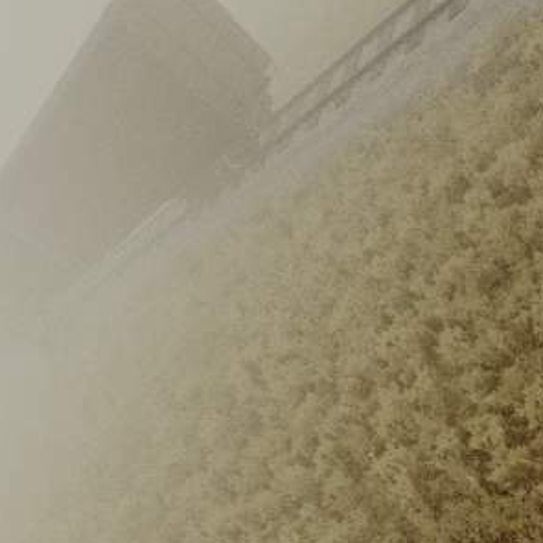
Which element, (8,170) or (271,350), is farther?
(8,170)

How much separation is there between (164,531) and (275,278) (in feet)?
18.9

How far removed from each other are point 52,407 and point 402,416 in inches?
630

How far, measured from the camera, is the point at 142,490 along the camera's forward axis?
11.3 metres

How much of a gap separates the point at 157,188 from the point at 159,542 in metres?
10.4

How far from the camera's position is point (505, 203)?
9009 mm

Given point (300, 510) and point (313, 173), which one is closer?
point (300, 510)

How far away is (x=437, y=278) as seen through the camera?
809 cm

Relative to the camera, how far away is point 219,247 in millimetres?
16861

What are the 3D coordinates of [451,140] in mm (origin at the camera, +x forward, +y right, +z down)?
(11287, 3309, -2287)

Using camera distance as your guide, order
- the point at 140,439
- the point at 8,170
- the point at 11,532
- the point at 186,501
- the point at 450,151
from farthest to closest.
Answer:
the point at 8,170 > the point at 11,532 > the point at 140,439 > the point at 450,151 > the point at 186,501

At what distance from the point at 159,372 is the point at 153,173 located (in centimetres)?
570

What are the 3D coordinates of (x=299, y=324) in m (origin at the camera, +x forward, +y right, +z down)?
(11.03, 0.52, 1.06)

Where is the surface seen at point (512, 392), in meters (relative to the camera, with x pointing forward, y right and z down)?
(6.37, 2.69, 1.37)

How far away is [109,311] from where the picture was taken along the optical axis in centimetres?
2150

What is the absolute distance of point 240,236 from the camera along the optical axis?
49.5ft

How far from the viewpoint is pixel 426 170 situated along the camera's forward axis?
1075cm

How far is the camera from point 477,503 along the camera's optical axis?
613cm

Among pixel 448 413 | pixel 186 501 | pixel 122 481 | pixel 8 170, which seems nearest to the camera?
pixel 448 413

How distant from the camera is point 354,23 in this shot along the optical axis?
17678 mm

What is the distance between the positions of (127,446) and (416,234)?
8.11 meters

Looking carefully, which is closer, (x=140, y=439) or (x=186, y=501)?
(x=186, y=501)

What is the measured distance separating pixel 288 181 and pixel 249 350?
4629mm
